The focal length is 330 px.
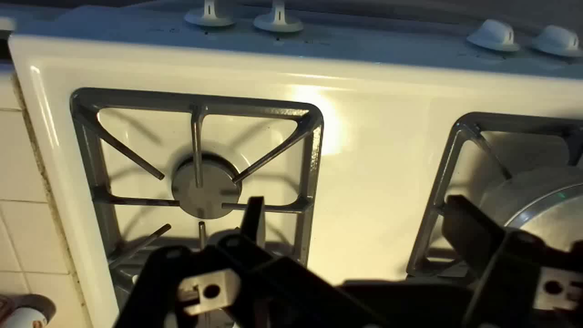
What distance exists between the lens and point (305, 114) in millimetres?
357

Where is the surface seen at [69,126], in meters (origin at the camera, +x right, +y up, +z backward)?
(-0.240, 0.043, -0.359)

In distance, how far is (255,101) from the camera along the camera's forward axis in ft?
1.154

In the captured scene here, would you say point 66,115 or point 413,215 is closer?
point 66,115

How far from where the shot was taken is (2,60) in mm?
339

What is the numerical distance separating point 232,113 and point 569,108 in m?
0.359

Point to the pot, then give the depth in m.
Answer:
(558, 216), 0.319 m

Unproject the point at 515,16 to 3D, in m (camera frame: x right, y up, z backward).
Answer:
(0.266, 0.180, -0.402)

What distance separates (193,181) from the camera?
1.283 feet

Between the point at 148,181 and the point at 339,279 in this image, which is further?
the point at 339,279

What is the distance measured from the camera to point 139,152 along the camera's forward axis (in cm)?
38.9

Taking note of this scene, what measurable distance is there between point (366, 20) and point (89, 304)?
534 mm

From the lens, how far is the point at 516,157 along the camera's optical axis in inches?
15.14

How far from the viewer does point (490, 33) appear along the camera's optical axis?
1.159ft

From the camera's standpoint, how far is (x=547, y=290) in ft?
0.378

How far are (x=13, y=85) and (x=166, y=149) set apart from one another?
0.509ft

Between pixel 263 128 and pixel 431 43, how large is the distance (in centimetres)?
20.7

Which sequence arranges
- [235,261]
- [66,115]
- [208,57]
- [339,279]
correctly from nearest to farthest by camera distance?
[235,261]
[208,57]
[66,115]
[339,279]
